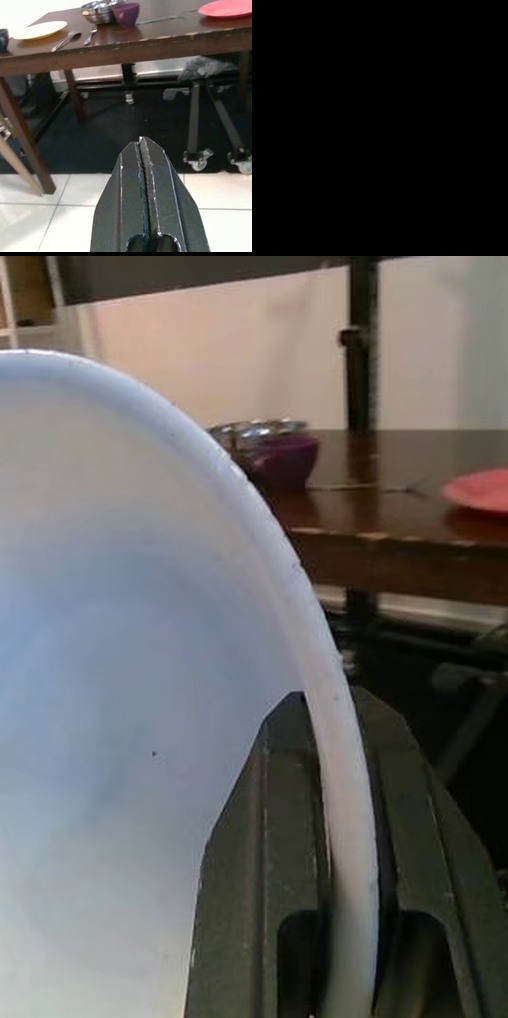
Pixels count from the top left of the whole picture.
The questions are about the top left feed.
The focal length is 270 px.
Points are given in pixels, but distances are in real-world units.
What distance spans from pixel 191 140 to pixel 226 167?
0.578ft

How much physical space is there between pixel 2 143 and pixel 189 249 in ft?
3.488

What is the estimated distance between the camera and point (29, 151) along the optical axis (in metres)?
1.017

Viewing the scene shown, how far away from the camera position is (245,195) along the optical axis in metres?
1.032

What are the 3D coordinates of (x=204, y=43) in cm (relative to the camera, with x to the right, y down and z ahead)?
(20.7, -21.6, 70.8)

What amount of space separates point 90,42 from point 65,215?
669 millimetres

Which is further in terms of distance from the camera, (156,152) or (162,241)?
(156,152)

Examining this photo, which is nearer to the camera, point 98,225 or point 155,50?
point 98,225

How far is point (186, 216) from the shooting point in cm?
7.3

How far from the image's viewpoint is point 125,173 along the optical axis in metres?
0.085

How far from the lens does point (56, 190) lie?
1.170 metres

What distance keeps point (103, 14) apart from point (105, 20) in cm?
2.1

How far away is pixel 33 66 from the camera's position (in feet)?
2.719

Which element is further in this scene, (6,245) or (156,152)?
(6,245)

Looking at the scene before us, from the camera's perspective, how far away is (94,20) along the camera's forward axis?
924 millimetres

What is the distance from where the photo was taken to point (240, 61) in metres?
1.365

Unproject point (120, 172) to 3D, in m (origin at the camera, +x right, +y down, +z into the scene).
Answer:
(-0.002, 0.015, 0.086)
